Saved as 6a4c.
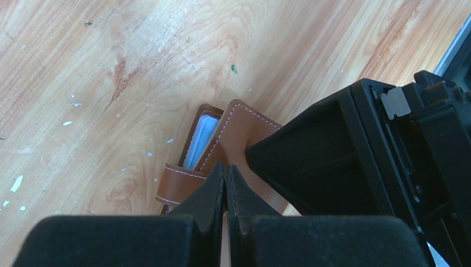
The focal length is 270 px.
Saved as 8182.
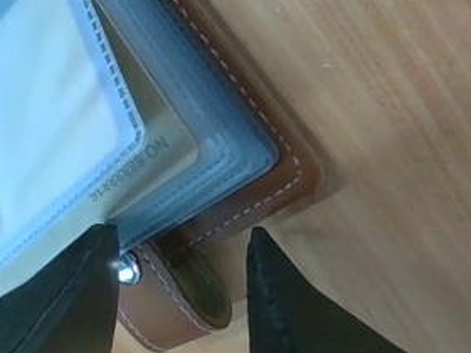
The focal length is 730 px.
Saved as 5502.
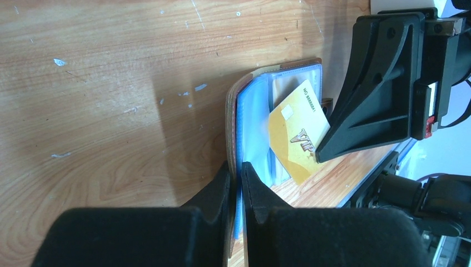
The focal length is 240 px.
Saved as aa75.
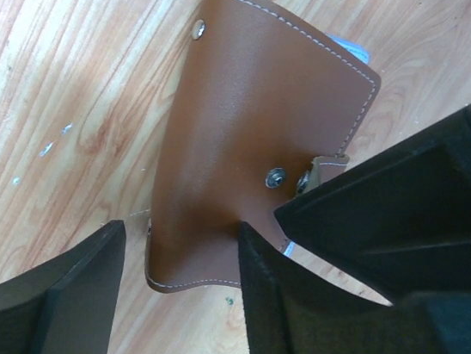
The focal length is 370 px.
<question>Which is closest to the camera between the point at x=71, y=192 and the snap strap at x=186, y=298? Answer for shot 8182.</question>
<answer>The point at x=71, y=192.</answer>
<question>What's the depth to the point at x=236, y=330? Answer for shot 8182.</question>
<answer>About 174 millimeters.</answer>
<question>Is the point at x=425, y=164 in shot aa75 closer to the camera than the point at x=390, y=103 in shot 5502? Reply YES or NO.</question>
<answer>YES.</answer>
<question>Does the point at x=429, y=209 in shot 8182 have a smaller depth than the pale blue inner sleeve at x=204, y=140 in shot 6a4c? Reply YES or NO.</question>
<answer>YES.</answer>
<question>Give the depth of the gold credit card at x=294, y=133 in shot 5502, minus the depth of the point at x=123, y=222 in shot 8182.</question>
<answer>52 millimeters.</answer>
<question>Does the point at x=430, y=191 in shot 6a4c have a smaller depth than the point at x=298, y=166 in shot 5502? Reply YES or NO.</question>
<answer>YES.</answer>
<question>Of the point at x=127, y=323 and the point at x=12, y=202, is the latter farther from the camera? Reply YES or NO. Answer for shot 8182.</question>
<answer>NO.</answer>
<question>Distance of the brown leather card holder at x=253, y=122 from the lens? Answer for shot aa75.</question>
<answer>About 138 millimeters.</answer>
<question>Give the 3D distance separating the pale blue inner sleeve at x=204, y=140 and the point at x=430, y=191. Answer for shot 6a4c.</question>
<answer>About 109 millimeters.</answer>
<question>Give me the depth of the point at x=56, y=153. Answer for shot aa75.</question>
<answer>About 132 millimeters.</answer>
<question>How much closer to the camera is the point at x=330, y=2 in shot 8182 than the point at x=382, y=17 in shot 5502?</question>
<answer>61 millimeters.</answer>
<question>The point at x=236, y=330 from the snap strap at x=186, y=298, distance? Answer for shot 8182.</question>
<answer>About 22 millimeters.</answer>
